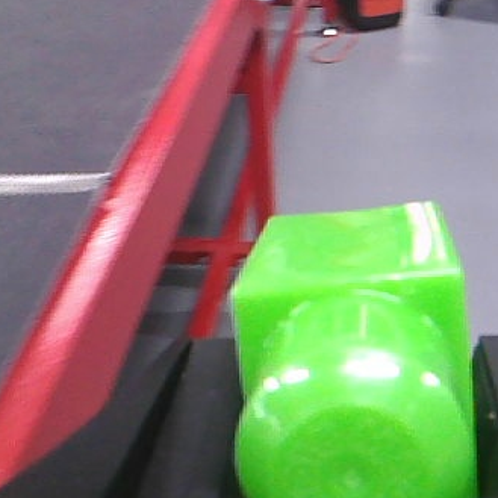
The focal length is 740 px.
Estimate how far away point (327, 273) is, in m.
0.104
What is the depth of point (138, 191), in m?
0.673
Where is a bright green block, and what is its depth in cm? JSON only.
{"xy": [356, 435], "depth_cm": 8.6}
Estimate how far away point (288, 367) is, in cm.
9.1
